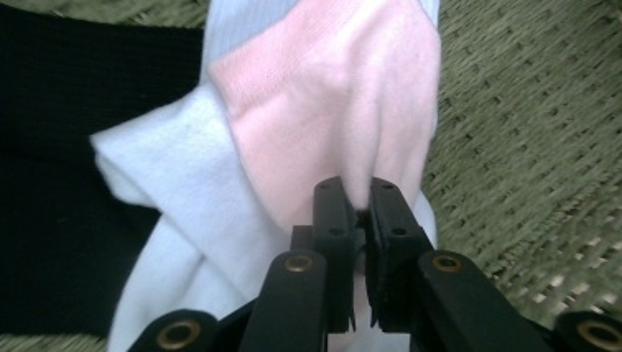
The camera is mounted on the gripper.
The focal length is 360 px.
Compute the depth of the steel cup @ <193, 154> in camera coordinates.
I can't answer that: there isn't a steel cup in the photo.
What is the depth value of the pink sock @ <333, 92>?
about 125 mm
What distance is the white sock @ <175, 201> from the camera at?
about 123 mm
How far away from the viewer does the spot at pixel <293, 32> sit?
about 130 mm
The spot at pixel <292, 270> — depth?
about 70 mm
